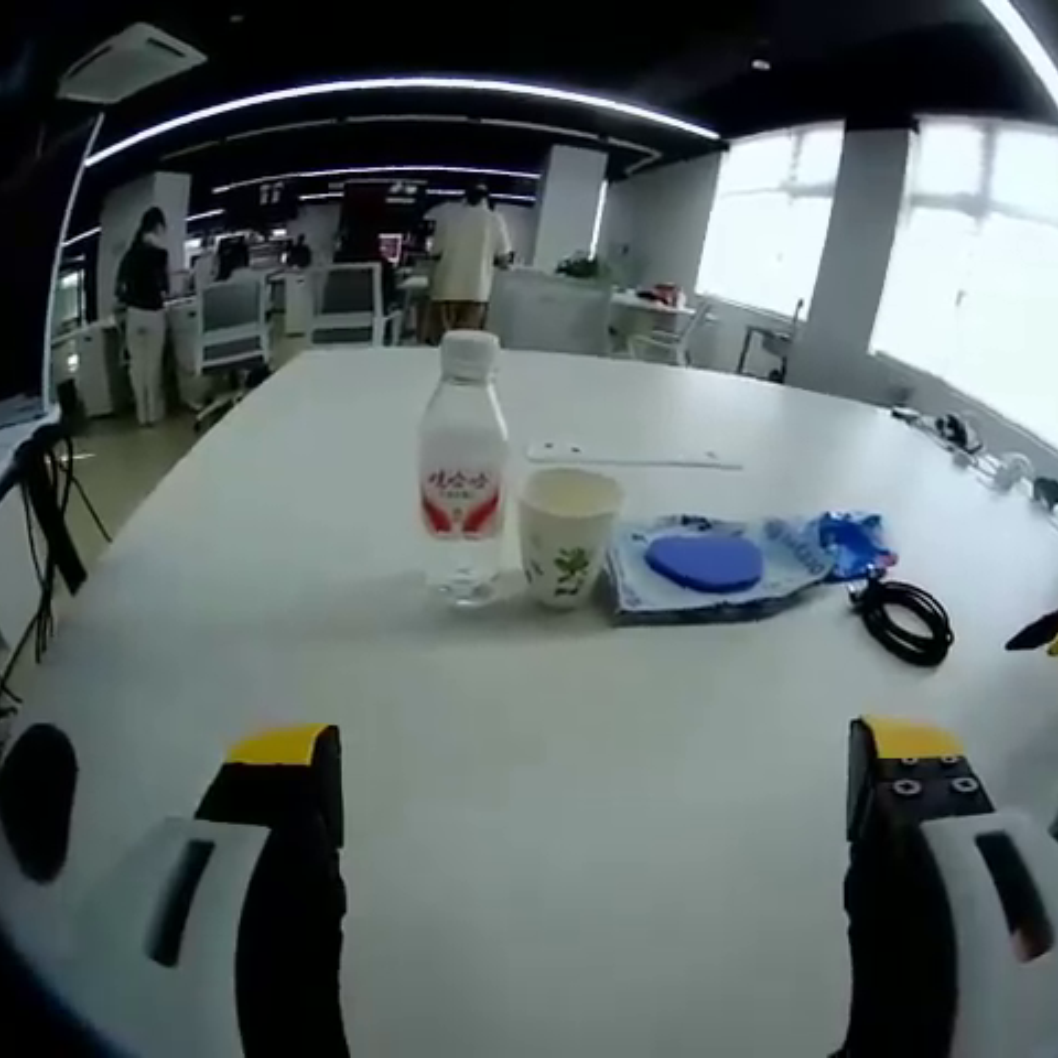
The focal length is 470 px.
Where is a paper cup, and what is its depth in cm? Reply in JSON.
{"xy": [567, 494], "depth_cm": 32.5}
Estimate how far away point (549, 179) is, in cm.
453.5
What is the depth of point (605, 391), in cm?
82.1
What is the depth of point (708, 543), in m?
0.41
